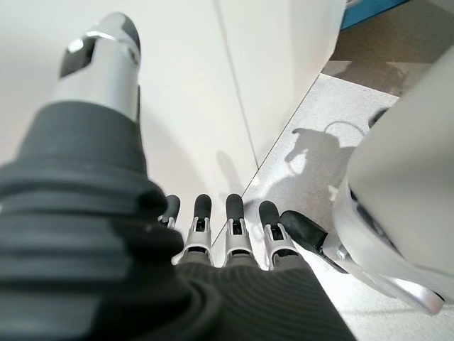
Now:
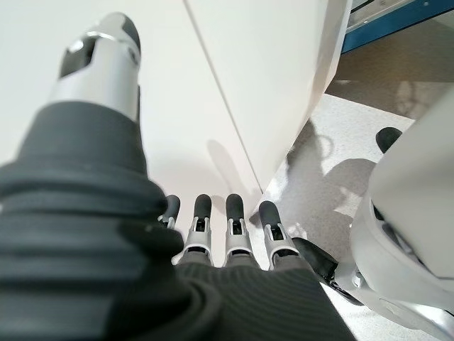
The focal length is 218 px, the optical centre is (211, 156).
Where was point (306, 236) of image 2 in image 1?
[298, 210]
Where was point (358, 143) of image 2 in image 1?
[352, 122]
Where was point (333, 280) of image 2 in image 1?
[323, 249]
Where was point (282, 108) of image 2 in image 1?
[280, 79]
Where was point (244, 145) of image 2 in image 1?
[242, 113]
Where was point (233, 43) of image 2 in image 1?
out of view
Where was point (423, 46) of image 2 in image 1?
[419, 27]
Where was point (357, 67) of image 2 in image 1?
[355, 47]
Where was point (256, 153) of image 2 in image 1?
[253, 123]
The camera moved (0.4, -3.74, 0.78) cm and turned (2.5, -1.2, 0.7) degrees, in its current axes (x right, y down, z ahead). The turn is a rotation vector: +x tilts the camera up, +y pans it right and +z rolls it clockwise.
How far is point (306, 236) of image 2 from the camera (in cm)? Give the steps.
Match in image 1: (298, 210)
Lens distortion: small
Without the rotation = (298, 210) rotated by (-2.5, 1.2, -0.7) degrees = (305, 220)
Disparity in y = 220 − 236 = -16 px
Pixels from centre = 220 − 156 = 64 px
Depth = (focal length × move down − pixels from centre × move ahead) / disparity = (218 × (-3.74) − 64 × 0.78) / (-16) = (-815.32 − 49.92) / (-16) = -865.24 / (-16) = 54.1 cm
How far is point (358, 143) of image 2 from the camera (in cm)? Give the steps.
Match in image 1: (352, 122)
Lens distortion: small
Without the rotation = (352, 122) rotated by (-2.5, 1.2, -0.7) degrees = (357, 130)
Disparity in y = 130 − 143 = -13 px
Pixels from centre = 130 − 156 = -26 px
Depth = (focal length × move down − pixels from centre × move ahead) / disparity = (218 × (-3.74) − (-26) × 0.78) / (-13) = (-815.32 − (-20.28)) / (-13) = -795.04 / (-13) = 61.2 cm
